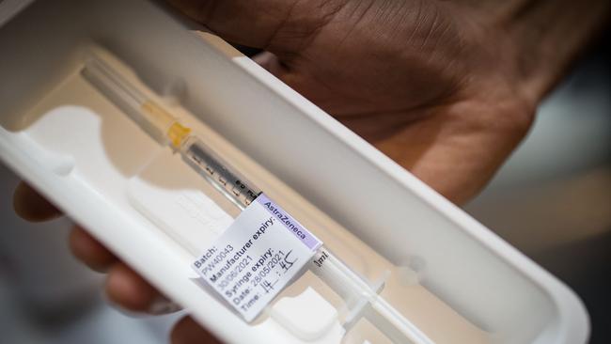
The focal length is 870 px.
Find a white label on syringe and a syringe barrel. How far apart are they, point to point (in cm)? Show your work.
White label on syringe: at (257, 257), depth ≈ 27.4 cm
Syringe barrel: at (219, 173), depth ≈ 29.1 cm
Difference in the image plane ≈ 3.0 cm
Depth difference = 29.1 - 27.4 = 1.7 cm
Distance = sqrt(difference in the image plane^2 + depth difference^2) = sqrt(3.0^2 + 1.7^2) = 3.4 cm
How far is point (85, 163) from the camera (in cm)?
29.2
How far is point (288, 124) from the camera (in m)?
0.281
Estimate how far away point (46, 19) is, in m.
0.290
